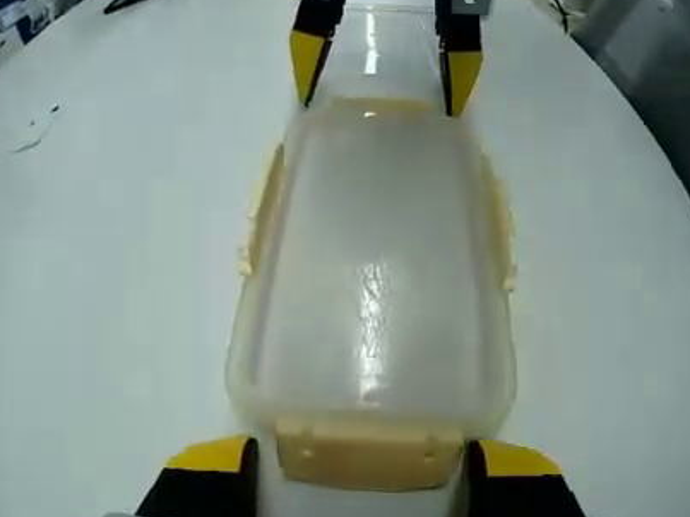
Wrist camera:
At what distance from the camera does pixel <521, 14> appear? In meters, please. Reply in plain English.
Pixel <521, 14> has a depth from the camera of 0.352 meters.
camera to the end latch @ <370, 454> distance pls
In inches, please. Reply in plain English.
Along the camera's viewing axis, the end latch @ <370, 454> is 4.2 inches out.
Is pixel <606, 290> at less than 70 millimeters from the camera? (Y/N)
N
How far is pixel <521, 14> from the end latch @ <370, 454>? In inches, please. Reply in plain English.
The direct distance between pixel <521, 14> and the end latch @ <370, 454> works out to 20.0 inches.
